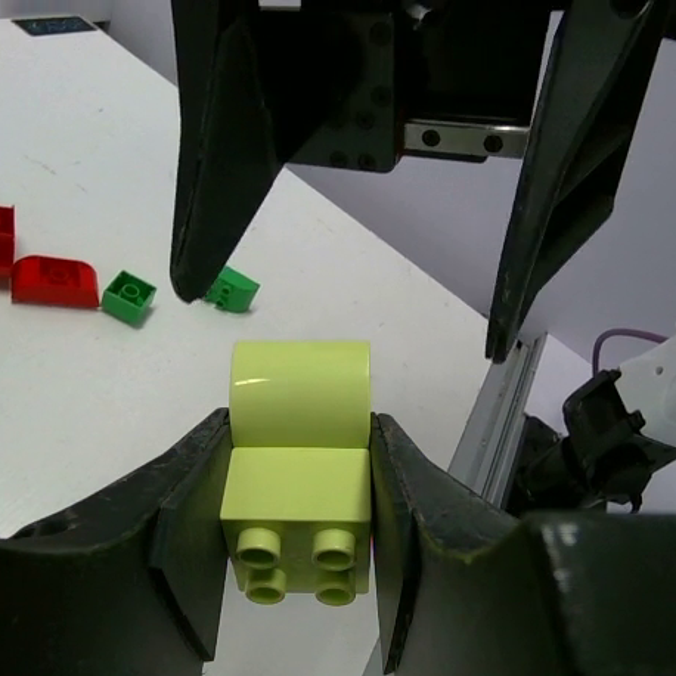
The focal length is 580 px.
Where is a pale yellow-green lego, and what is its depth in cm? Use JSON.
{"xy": [297, 502], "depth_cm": 12.0}
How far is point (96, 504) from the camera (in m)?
0.085
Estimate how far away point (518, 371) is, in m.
0.700
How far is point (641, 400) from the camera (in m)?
0.444
